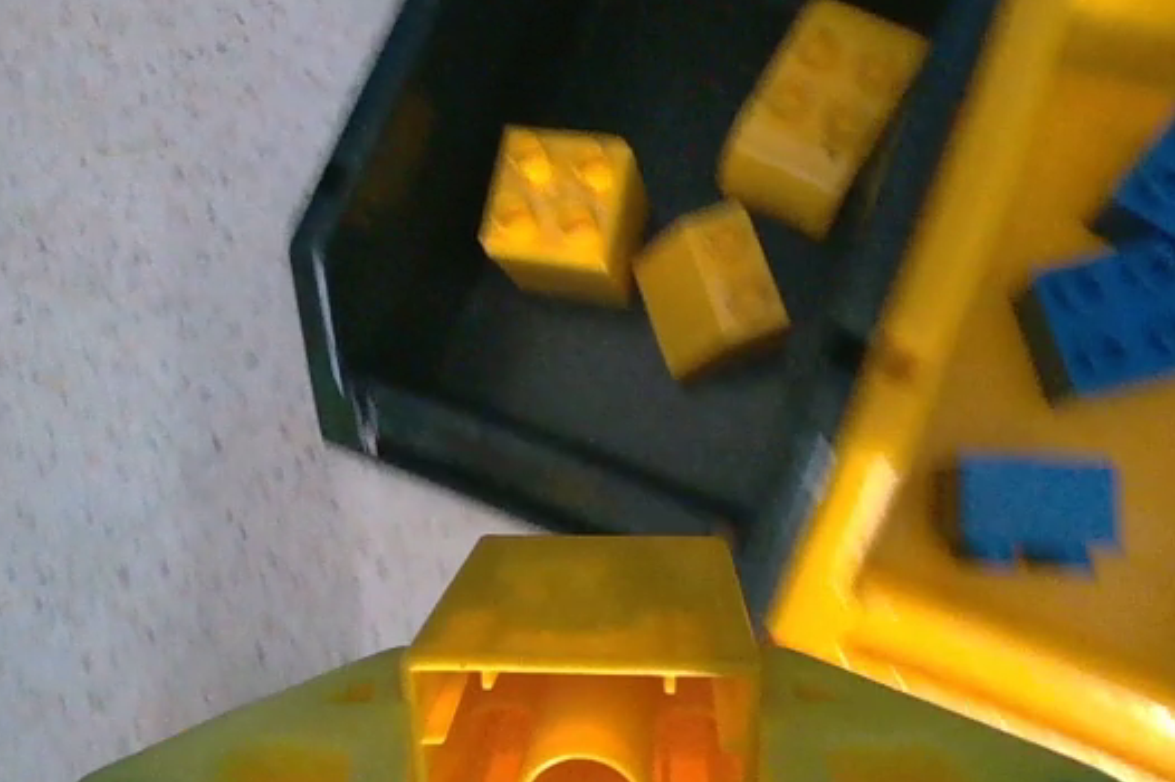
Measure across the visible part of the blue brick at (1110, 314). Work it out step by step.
Actual size ≈ 3.0 cm
Edge pixels: (1094, 260), (1131, 385)
Apparent size = sqrt((1131 - 1094)^2 + (385 - 260)^2) = 130 px
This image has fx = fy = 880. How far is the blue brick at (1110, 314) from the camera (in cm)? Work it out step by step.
Distance = focal length * actual size / apparent size = 880 * 3.0 / 130 = 20.3 cm
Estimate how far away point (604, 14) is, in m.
0.266
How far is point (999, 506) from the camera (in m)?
0.186
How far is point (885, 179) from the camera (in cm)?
16.2
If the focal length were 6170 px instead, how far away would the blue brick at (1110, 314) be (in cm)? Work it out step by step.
Distance = focal length * actual size / apparent size = 6170 * 3.0 / 130 = 142.4 cm
